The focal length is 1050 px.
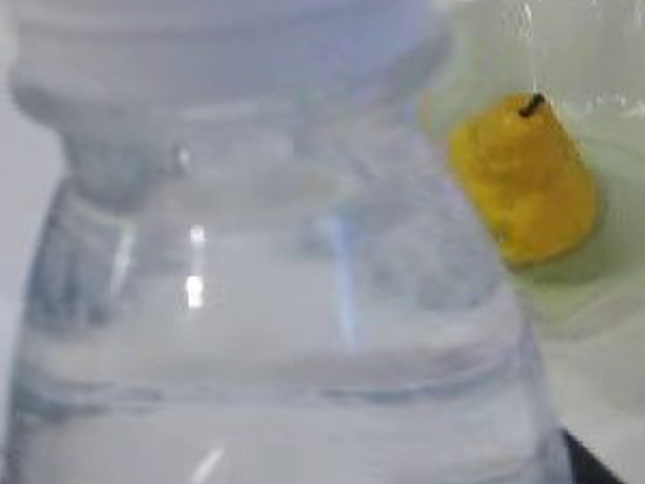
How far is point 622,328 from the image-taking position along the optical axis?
1.556ft

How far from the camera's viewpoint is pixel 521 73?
1.860ft

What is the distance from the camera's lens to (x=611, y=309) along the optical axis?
0.480 metres

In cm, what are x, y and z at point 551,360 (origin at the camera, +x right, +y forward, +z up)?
(10.2, 47.2, -5.3)

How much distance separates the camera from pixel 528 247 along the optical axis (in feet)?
1.577

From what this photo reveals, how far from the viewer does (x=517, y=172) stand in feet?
1.505

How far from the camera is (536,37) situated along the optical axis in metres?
0.562

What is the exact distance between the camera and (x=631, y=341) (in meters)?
0.469

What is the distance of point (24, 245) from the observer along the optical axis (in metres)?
0.607

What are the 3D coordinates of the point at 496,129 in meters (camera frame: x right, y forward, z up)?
(0.075, 0.457, 0.049)

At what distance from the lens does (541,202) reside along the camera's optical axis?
0.467 m
